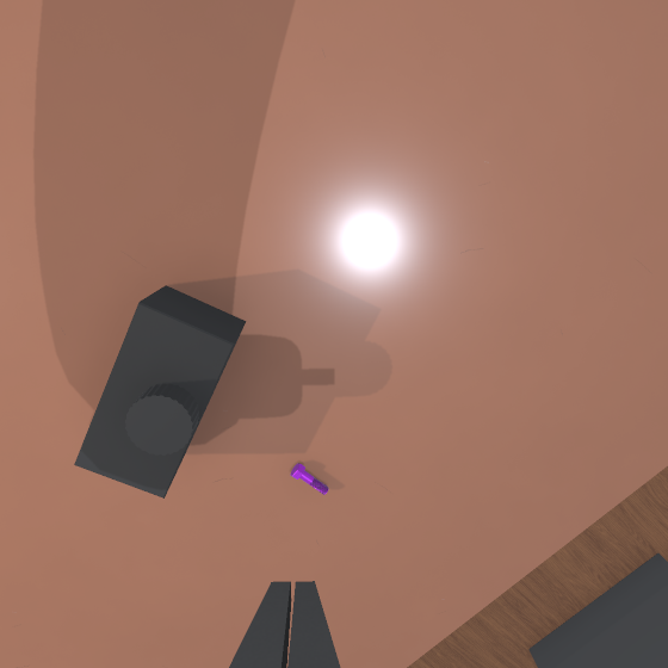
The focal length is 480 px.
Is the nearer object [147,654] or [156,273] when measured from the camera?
[156,273]

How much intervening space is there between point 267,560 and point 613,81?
365 millimetres

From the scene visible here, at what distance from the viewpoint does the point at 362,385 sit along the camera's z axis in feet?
1.00

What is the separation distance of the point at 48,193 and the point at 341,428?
0.716 feet

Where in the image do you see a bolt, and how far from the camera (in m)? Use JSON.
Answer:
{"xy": [308, 478], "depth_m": 0.312}

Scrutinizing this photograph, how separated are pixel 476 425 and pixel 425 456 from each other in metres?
0.04

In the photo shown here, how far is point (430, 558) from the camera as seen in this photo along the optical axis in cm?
34.3

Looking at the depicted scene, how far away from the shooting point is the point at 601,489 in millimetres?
336

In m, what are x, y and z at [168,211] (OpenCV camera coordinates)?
(-0.093, -0.069, 0.269)

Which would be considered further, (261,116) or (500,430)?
(500,430)

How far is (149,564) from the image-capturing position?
13.06 inches

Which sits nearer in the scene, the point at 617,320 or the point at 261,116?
the point at 261,116

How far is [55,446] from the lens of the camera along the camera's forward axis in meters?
0.30

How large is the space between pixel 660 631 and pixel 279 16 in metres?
1.61

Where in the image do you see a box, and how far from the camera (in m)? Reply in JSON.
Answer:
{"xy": [147, 359], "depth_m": 0.242}

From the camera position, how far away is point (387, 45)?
253 mm

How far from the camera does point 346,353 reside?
29.8cm

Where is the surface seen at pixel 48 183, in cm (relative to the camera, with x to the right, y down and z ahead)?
(-15.6, -8.2, 26.2)

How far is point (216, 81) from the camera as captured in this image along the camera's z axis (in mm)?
253
